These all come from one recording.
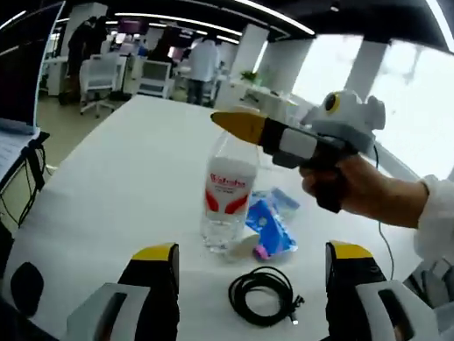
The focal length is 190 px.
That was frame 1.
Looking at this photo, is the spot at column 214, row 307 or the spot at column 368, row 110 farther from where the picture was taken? The spot at column 214, row 307
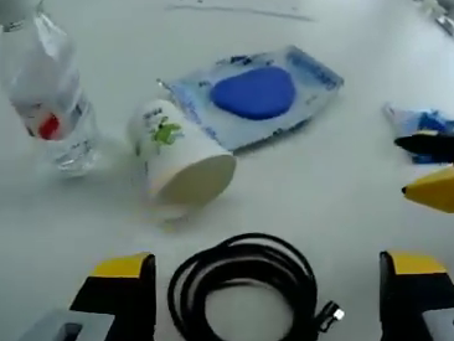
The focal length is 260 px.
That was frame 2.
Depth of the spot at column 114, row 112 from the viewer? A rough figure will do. 26cm
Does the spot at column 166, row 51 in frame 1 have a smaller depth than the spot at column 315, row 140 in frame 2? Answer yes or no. No
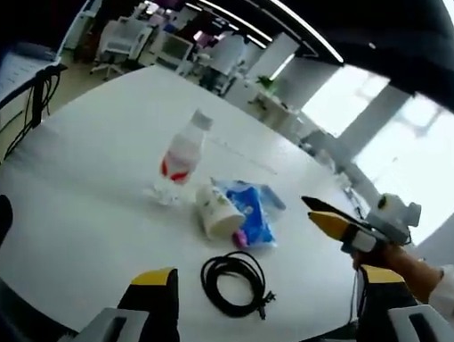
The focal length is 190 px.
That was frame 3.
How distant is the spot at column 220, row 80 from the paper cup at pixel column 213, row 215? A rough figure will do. 289cm
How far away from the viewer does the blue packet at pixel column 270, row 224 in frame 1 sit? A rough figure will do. 38cm
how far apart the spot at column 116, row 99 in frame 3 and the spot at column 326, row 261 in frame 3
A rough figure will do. 80cm
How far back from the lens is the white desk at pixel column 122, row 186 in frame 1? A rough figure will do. 39cm
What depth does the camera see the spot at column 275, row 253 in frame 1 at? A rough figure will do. 34cm
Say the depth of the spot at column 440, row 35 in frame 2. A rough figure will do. 66cm
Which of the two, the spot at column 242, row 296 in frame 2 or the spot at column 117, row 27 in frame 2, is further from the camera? The spot at column 117, row 27 in frame 2
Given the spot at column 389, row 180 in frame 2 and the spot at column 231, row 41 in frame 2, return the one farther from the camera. The spot at column 231, row 41 in frame 2
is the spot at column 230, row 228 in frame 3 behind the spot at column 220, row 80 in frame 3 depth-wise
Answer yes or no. No
